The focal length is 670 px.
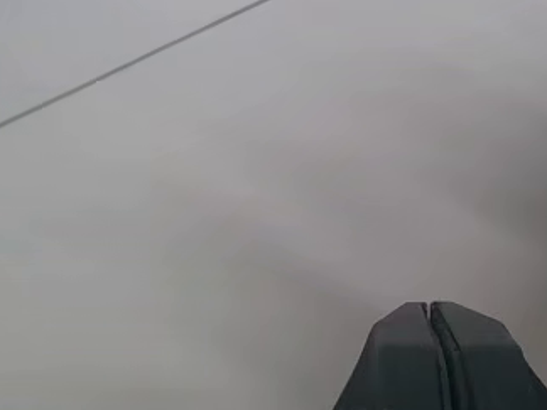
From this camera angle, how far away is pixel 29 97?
0.220m

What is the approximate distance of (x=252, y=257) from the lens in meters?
0.172

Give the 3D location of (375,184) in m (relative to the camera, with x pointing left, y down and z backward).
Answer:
(-0.030, -0.006, -0.193)

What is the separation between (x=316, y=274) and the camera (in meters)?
0.168

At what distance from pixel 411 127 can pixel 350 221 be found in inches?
1.97

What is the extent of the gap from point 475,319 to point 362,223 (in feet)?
0.335

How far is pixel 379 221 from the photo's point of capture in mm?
182

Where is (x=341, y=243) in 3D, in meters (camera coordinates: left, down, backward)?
(-0.018, 0.010, -0.176)

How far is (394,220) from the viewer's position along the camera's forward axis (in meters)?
0.183

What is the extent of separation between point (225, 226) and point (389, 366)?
0.113 m

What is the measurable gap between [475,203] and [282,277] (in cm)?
6.3

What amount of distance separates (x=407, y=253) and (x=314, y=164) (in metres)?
0.043

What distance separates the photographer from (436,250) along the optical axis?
0.573 feet

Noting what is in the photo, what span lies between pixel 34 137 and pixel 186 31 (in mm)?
74

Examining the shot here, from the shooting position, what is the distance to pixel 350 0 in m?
0.275

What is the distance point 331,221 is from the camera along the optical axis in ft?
0.596

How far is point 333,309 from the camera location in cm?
16.0

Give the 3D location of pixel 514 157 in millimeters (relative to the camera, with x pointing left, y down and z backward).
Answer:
(-76, -15, -204)
